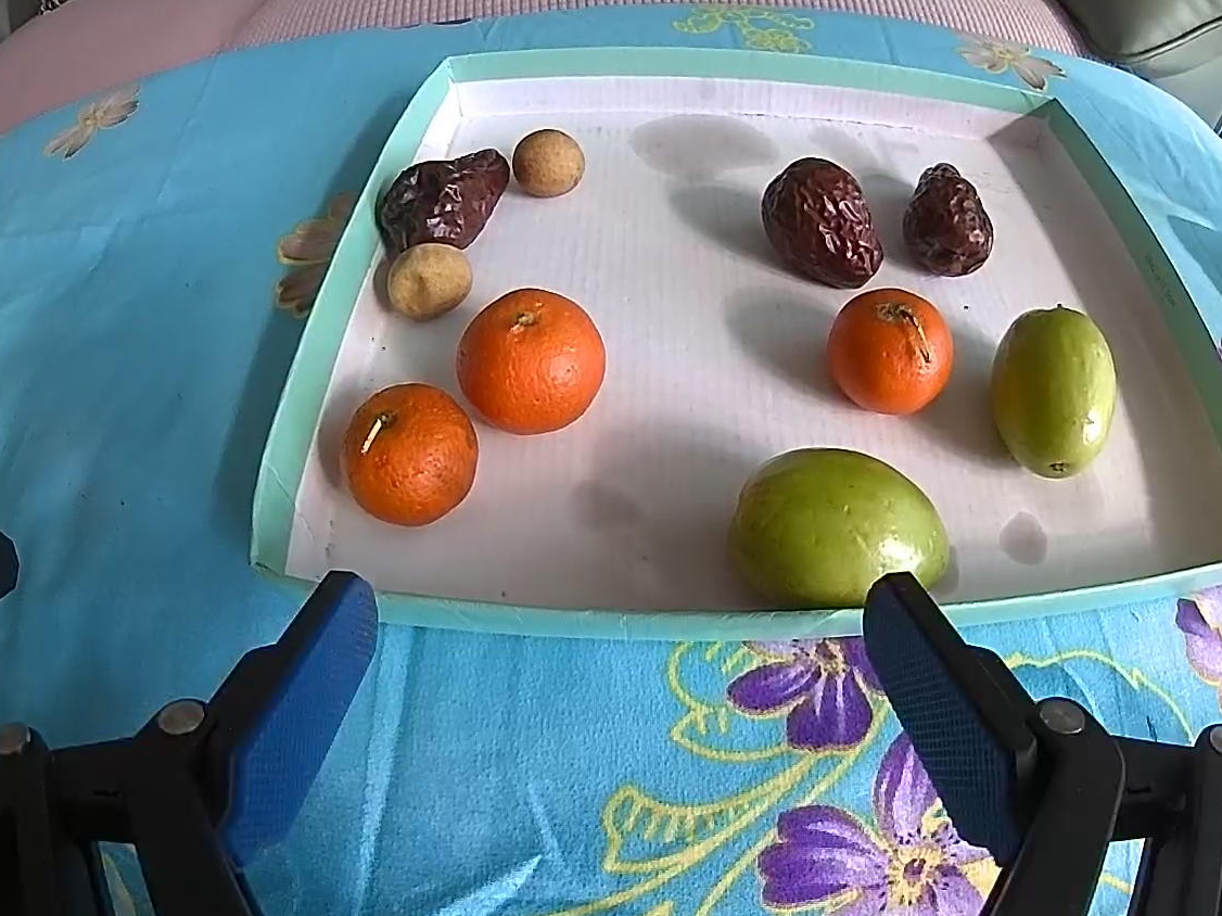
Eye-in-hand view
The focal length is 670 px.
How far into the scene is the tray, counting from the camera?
Depth: 6.6 in.
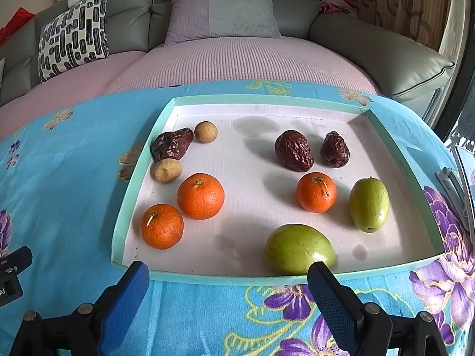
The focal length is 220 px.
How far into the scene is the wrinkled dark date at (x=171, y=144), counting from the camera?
Depth: 7.9 in.
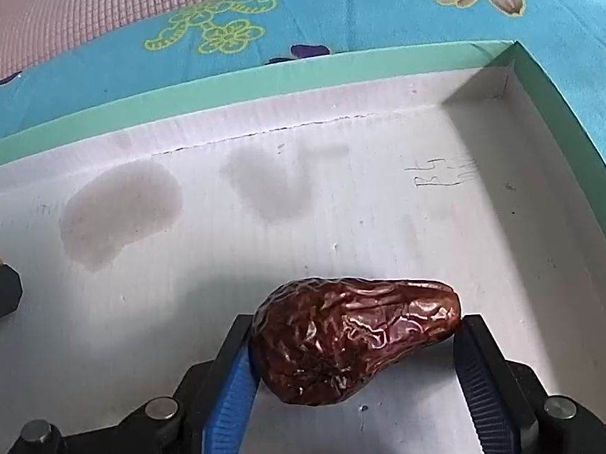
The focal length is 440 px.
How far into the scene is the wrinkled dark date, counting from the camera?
Depth: 3.9 in.
